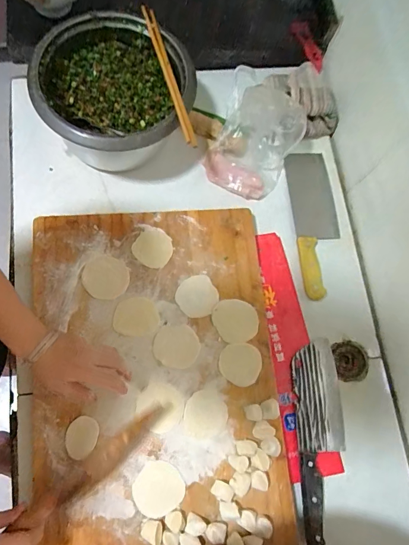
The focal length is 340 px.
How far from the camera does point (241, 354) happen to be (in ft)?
1.782

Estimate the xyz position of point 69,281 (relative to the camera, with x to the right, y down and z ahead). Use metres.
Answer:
(-0.223, 0.018, 0.533)

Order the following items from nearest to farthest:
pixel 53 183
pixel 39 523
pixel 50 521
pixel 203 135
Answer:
pixel 39 523
pixel 50 521
pixel 53 183
pixel 203 135

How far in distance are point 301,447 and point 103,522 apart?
31.8 centimetres

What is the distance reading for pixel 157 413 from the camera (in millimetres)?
484

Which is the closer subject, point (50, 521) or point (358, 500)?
point (50, 521)

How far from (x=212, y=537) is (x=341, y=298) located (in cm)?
45.6

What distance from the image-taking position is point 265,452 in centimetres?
48.7

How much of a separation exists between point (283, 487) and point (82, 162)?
63.7cm

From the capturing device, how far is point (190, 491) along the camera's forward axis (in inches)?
17.95

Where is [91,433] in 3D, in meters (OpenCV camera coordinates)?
(-0.166, 0.237, 0.454)

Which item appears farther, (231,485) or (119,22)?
(119,22)

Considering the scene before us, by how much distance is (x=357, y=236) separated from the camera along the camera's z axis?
0.689m

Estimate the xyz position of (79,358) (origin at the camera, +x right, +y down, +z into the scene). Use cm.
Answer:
(-15.9, 11.0, 40.4)

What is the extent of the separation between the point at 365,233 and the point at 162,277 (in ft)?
1.213

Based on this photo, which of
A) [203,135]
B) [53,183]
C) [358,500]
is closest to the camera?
[358,500]

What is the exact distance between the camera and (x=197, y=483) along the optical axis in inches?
18.21

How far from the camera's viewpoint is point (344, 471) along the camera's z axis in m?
0.534

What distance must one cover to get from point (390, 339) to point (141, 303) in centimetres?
43.2

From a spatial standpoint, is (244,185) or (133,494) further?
(244,185)

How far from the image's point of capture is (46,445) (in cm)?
43.9

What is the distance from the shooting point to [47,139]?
2.105 feet

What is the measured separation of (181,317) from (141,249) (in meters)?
0.133
